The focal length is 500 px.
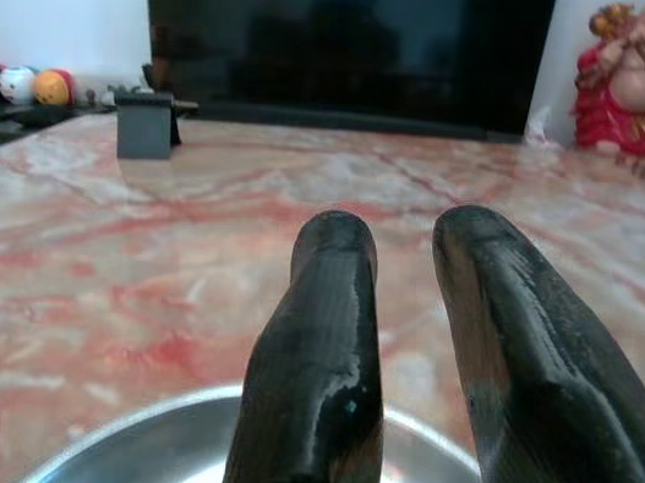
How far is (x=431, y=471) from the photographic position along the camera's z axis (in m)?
0.192

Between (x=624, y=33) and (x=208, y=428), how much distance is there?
138.4 centimetres

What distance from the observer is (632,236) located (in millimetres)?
489

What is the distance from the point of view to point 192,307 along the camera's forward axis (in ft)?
1.063

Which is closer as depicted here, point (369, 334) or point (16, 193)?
point (369, 334)

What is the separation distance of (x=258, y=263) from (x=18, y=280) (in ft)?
0.539

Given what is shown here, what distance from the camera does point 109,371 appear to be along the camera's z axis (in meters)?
0.265

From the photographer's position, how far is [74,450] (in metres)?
0.181

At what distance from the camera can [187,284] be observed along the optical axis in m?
0.351

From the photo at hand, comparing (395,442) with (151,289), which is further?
(151,289)

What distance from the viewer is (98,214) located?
0.453 meters

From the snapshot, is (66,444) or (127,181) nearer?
(66,444)

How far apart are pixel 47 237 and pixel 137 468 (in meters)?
0.277

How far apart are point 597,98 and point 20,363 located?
1.360 metres

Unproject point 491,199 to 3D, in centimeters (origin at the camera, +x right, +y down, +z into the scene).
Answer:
(19.1, -4.7, 55.3)

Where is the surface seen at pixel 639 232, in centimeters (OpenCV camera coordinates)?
(33.0, -0.9, 50.1)

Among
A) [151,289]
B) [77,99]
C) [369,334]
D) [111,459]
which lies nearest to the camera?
[369,334]

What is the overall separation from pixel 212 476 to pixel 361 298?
16.1 centimetres

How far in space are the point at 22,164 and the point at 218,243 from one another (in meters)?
0.314

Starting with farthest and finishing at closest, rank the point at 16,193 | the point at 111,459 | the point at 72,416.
the point at 16,193 > the point at 72,416 > the point at 111,459

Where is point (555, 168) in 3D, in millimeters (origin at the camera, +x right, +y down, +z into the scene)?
(338, -107, 704)

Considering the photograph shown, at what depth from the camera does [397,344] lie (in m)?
0.299

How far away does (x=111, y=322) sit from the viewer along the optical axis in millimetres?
306
